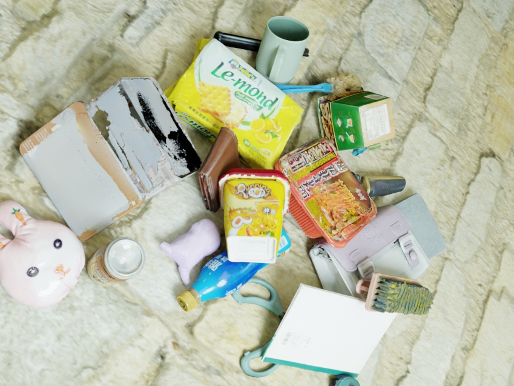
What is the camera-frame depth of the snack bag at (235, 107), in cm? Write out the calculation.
Opposite edges: (182, 73), (285, 145)
Real span parallel to the image plane ≈ 22.5 cm
Span in the image = √((285 - 182)² + (145 - 73)²) = 126 px
Focal length ≈ 560 px
Depth = focal length × real span / span in the image = 560 × 22.5 / 126 = 100.0 cm
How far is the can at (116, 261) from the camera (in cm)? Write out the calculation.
Opposite edges: (87, 264), (144, 263)
Real span parallel to the image plane ≈ 8.2 cm
Span in the image = √((144 - 87)² + (264 - 263)²) = 57 px
Depth = focal length × real span / span in the image = 560 × 8.2 / 57 = 80.6 cm
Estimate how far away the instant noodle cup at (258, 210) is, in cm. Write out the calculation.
Opposite edges: (252, 168), (252, 262)
Real span parallel to the image plane ≈ 14.9 cm
Span in the image = 262 - 168 = 94 px
Depth = focal length × real span / span in the image = 560 × 14.9 / 94 = 88.8 cm
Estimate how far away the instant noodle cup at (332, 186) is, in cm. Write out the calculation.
Opposite edges: (290, 151), (351, 239)
Real span parallel to the image plane ≈ 19.2 cm
Span in the image = √((351 - 290)² + (239 - 151)²) = 107 px
Depth = focal length × real span / span in the image = 560 × 19.2 / 107 = 100.5 cm
